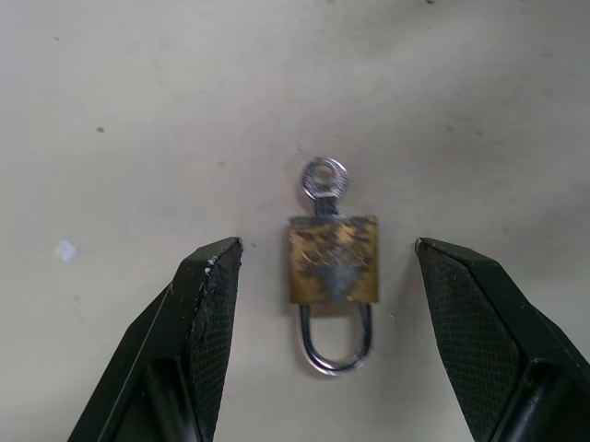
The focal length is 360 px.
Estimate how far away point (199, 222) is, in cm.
10.6
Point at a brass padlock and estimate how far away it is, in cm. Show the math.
Pixel: (332, 260)
Edges: (332, 159), (332, 375)
Span in the image = 375 − 159 = 216 px
Real span ≈ 6.0 cm
Distance from the camera = focal length × real span / span in the image = 360 × 6.0 / 216 = 10.0 cm
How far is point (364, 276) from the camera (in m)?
0.10
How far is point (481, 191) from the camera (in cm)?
10.1
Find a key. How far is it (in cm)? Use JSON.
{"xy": [324, 180], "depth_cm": 10.2}
